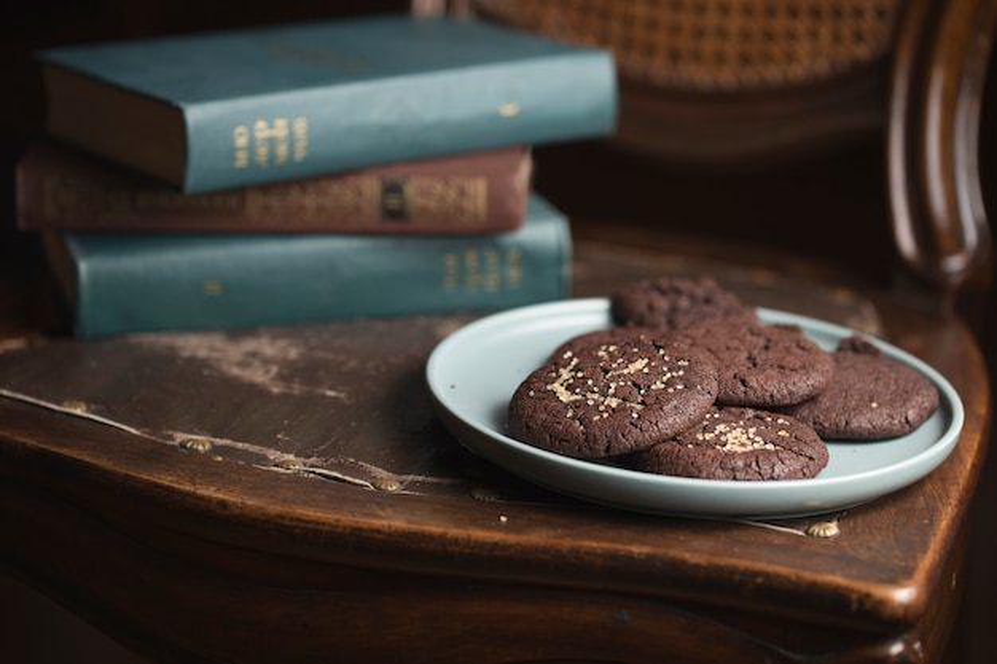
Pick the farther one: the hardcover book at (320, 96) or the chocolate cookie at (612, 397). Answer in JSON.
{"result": "hardcover book"}
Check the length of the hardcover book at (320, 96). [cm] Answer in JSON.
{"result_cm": 25}
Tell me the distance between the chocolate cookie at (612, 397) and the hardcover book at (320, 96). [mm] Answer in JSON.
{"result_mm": 223}
